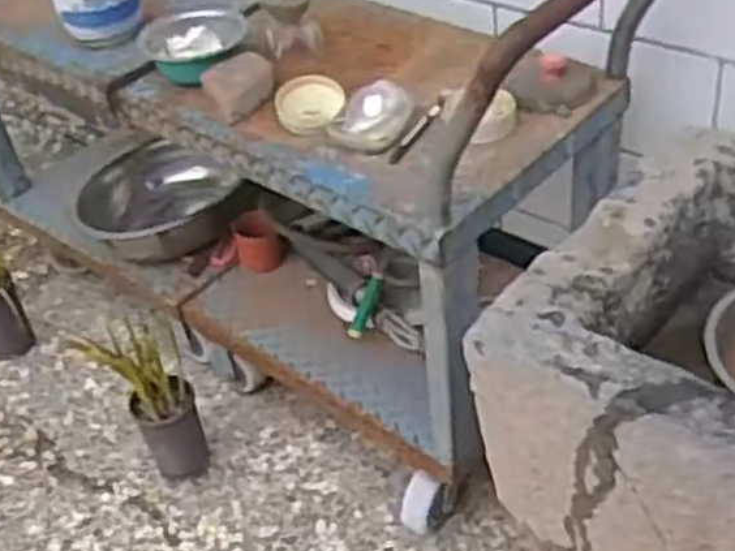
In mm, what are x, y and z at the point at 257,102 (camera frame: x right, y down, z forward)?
(-159, -248, 1439)

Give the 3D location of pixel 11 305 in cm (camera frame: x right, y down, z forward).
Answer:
(-75.1, 6.5, 208.6)

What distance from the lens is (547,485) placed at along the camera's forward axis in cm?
113.6

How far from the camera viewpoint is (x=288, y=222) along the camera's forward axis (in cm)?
190.3

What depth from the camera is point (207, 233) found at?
1.970 meters

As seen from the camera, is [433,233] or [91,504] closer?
[433,233]

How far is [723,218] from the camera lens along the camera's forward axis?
1.243 meters

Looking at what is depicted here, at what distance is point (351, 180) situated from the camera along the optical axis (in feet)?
4.309

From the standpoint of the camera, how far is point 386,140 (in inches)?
53.23

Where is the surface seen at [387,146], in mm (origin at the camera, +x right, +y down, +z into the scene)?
(27, -173, 1350)

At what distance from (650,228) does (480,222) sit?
224mm

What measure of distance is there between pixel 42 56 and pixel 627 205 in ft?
3.317

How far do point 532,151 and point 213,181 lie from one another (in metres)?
0.983

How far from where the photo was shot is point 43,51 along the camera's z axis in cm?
164.0

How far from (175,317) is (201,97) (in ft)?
1.965

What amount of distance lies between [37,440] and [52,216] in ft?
1.550

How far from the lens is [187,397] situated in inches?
69.46

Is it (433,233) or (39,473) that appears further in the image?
(39,473)

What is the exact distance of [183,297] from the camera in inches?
76.68

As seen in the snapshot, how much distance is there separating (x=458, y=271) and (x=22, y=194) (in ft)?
4.378
